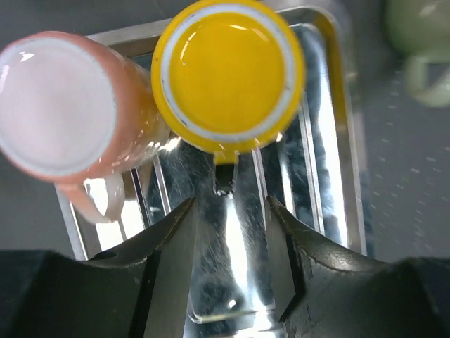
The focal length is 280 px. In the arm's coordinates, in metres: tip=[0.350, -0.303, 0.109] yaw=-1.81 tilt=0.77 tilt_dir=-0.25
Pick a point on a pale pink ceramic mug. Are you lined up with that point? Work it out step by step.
Pale pink ceramic mug: at (80, 117)
Spot straight below the gripper: (230, 181)
Gap right in the picture ≈ -0.077 m
Gap up in the picture ≈ 0.047 m
Picture right, in the arm's axes = (cos(yaw), sin(yaw)) = (cos(-1.81), sin(-1.81)) = (-0.237, -0.972)
Picture up, in the arm's axes = (-sin(yaw), cos(yaw)) = (0.972, -0.237)
Move = gap right × picture right + gap up × picture up = -0.077 × (-0.237, -0.972) + 0.047 × (0.972, -0.237) = (0.064, 0.064) m
New position = tip + move = (0.350, -0.303) + (0.064, 0.064) = (0.414, -0.239) m
Distance to move = √(0.064² + 0.064²) = 0.091 m
Lined up (within 0.02 m)? 0.091 ≥ 0.02, so no
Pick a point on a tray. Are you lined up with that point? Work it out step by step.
Tray: at (313, 168)
Spot straight below the gripper: (230, 181)
Gap right in the picture ≈ 0.070 m
Gap up in the picture ≈ 0.011 m
Picture right, in the arm's axes = (cos(yaw), sin(yaw)) = (cos(-1.81), sin(-1.81)) = (-0.237, -0.972)
Picture up, in the arm's axes = (-sin(yaw), cos(yaw)) = (0.972, -0.237)
Move = gap right × picture right + gap up × picture up = 0.070 × (-0.237, -0.972) + 0.011 × (0.972, -0.237) = (-0.006, -0.071) m
New position = tip + move = (0.350, -0.303) + (-0.006, -0.071) = (0.344, -0.374) m
Distance to move = √((-0.006)² + (-0.071)²) = 0.071 m
Lined up (within 0.02 m)? 0.071 ≥ 0.02, so no
